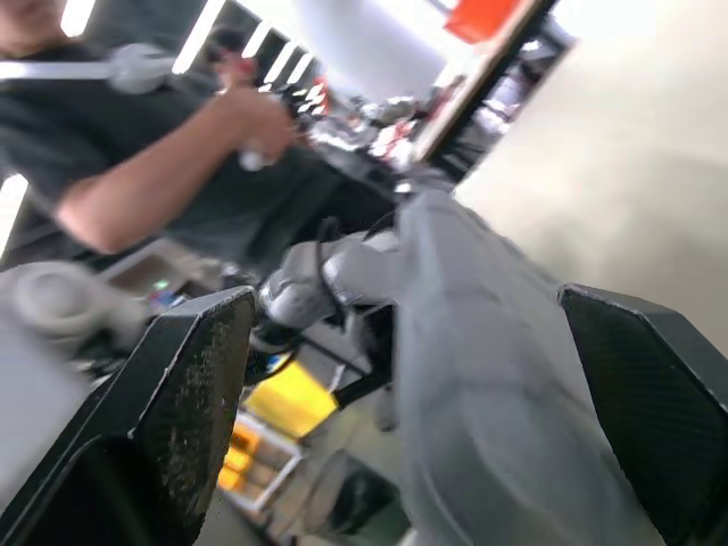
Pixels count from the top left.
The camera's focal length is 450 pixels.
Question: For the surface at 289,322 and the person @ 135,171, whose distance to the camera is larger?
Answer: The person @ 135,171.

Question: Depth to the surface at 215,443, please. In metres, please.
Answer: 0.074 m.

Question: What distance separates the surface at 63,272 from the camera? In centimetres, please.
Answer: 37.4 cm.

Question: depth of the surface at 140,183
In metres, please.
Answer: 0.637 m.

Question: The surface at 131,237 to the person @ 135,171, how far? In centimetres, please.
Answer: 10.2 cm.

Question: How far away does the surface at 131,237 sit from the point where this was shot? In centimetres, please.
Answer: 67.4 cm.

